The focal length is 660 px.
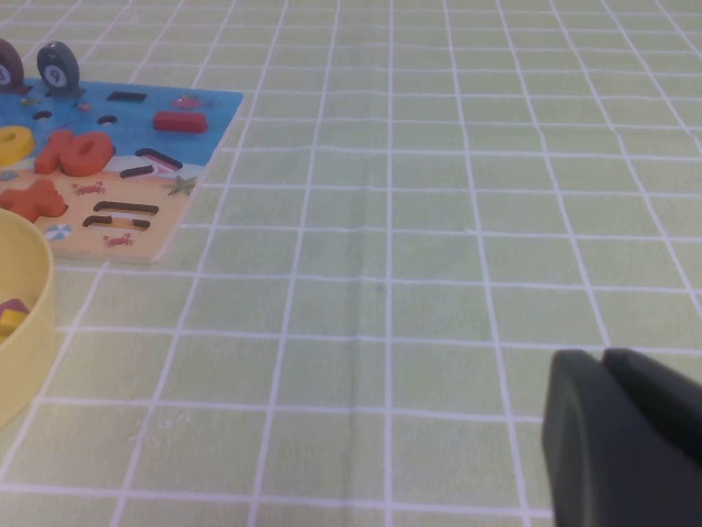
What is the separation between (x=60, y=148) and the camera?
42.2 centimetres

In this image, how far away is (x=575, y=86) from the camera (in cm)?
48.6

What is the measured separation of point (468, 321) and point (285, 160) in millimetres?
176

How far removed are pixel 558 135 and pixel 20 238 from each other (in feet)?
1.068

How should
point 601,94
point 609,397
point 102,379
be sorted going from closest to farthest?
point 609,397 < point 102,379 < point 601,94

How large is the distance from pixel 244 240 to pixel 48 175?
5.57 inches

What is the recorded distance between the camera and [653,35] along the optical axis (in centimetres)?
54.7

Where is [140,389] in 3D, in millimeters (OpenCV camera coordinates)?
(-88, 52, 291)

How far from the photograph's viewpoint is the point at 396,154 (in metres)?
0.428

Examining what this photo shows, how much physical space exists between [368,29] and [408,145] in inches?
7.60

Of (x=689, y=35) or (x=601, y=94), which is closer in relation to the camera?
(x=601, y=94)

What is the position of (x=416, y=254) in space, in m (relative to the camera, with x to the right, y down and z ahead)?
(0.039, -0.009, 0.352)

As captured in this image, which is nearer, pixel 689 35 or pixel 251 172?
pixel 251 172

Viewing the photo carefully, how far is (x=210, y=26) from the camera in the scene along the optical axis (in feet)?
1.934

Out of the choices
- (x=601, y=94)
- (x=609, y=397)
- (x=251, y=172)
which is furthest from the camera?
(x=601, y=94)

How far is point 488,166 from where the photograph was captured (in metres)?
0.412

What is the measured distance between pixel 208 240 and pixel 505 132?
0.210 meters

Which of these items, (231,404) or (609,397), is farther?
(231,404)

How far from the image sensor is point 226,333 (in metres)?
0.313

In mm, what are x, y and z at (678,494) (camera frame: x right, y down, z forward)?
(32, 22, 64)

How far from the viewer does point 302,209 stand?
1.268 ft

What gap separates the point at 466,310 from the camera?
31.8 cm

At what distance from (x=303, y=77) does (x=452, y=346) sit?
295mm
